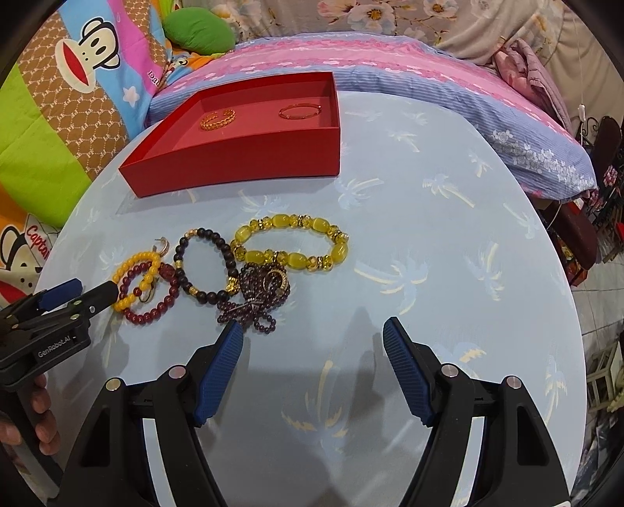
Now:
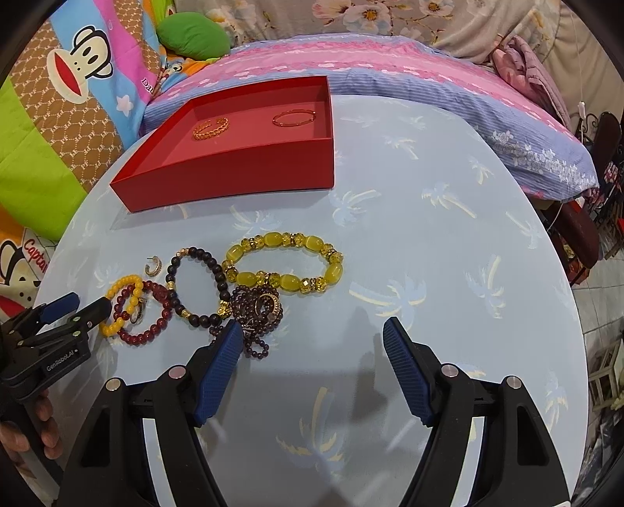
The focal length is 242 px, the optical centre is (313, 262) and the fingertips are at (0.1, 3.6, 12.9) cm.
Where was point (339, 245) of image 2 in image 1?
[345, 226]
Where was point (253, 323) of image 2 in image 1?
[261, 298]
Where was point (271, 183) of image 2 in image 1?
[279, 169]
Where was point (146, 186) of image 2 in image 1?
[154, 171]
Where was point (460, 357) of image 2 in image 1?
[461, 335]
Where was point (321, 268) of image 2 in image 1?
[327, 248]
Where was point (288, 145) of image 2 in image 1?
[297, 132]
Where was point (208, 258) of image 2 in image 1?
[217, 238]
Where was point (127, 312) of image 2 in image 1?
[140, 289]
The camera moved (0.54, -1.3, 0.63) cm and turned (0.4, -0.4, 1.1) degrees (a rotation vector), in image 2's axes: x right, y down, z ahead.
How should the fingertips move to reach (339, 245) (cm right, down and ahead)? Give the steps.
Match in image 1: (345, 226)
Lens distortion: small
With the camera's turn undone = (345, 226) rotated by (-0.4, 0.4, -1.1) degrees = (346, 227)
Shift in y = 227 - 245 = -18 px
Pixels from centre = 227 - 262 = -35 px
Depth = (focal length * move down - pixels from centre * move ahead) / shift = (242 * (-1.3) - (-35) * 0.63) / (-18) = (-314.6 - (-22.05)) / (-18) = -292.55 / (-18) = 16.3 cm
Right of the camera = (x - centre x) * depth / focal length = (339 - 313) * 16.3 / 242 = 1.8 cm
Down from the camera = (y - centre y) * depth / focal length = (245 - 262) * 16.3 / 242 = -1.1 cm
Offset = (right, down, depth) - fingertips = (1.8, -1.1, 16.3) - (0.1, 3.6, 12.9) = (1.7, -4.7, 3.4) cm
Would the fingertips close on that exact spot? no
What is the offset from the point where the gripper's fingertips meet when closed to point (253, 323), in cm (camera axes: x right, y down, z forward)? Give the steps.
Match in image 1: (261, 298)
Lens distortion: too large to triangulate
Depth by eye: about 13.7 cm
Right of the camera: about -3.5 cm
Down from the camera: about 3.6 cm
Offset = (right, down, depth) - fingertips = (-3.5, 3.6, 13.7) - (0.1, 3.6, 12.9) = (-3.6, 0.0, 0.8) cm
Would the fingertips close on that exact spot? maybe
